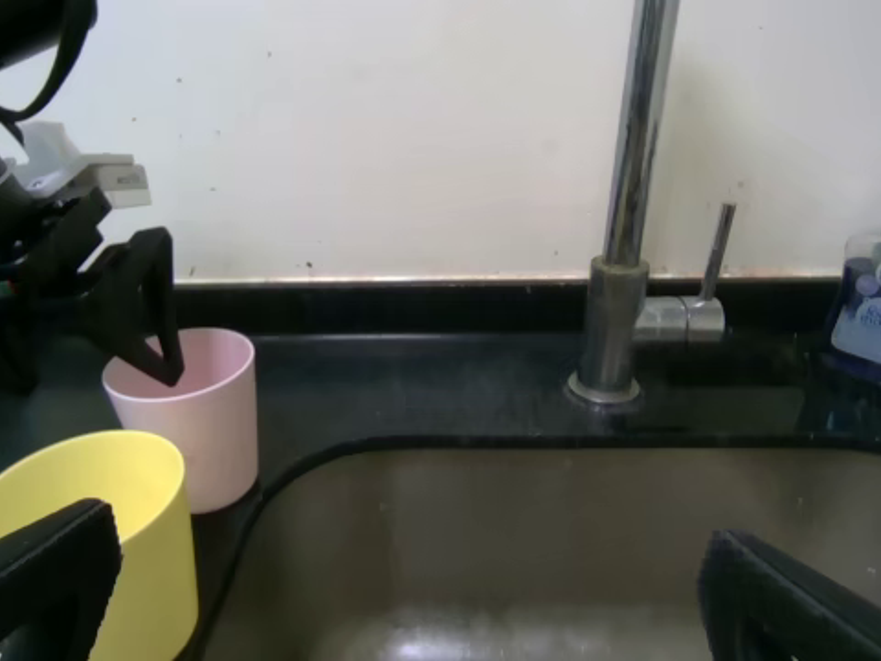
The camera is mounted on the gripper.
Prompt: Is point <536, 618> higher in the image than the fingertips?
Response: No.

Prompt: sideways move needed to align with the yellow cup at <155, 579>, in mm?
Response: left 97

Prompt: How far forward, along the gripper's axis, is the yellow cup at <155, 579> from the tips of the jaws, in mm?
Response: 80

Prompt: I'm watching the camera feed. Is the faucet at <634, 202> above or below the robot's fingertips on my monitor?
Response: Above.

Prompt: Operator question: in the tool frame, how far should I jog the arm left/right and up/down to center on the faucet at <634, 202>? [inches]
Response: right 5.5, down 1.3

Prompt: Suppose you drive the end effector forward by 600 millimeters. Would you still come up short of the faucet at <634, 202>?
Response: No.

